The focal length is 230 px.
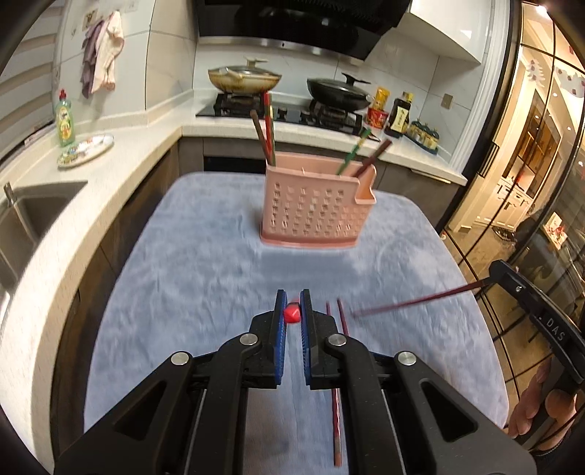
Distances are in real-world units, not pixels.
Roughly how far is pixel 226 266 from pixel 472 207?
258.6 cm

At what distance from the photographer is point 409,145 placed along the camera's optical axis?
1.015 metres

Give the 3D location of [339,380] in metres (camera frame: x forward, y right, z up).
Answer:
(0.062, 0.015, -0.047)

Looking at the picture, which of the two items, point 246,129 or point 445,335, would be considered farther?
point 246,129

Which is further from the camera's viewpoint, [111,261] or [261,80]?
[261,80]

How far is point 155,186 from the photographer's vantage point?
537mm

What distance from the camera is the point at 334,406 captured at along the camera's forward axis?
21.1 centimetres

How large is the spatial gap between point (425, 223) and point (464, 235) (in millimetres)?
2312

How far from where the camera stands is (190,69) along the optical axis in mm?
847

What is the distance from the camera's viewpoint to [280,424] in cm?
18.9

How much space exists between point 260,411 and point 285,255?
249 millimetres

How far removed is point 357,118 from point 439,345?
3.148 feet

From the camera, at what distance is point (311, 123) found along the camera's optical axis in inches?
32.01

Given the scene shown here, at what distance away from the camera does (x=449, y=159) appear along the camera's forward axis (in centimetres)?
98.4

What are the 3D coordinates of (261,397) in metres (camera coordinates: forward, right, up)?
(0.211, -0.037, -0.186)

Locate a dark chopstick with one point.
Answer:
[420, 300]

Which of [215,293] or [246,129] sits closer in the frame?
[215,293]

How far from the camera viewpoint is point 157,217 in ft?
1.286
